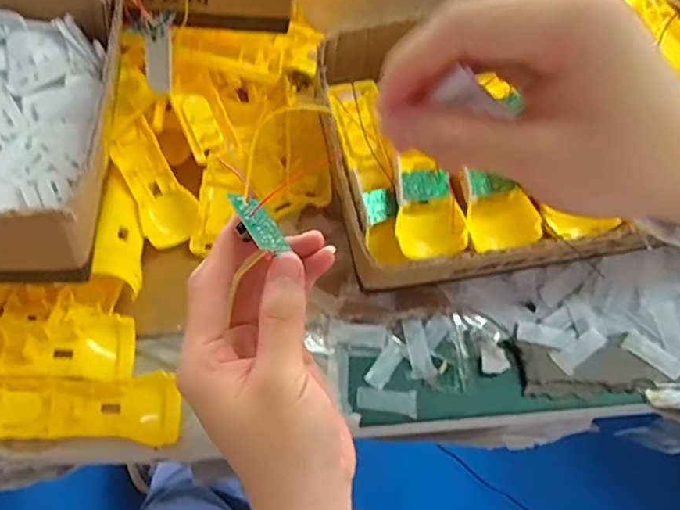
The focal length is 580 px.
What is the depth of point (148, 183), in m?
0.491
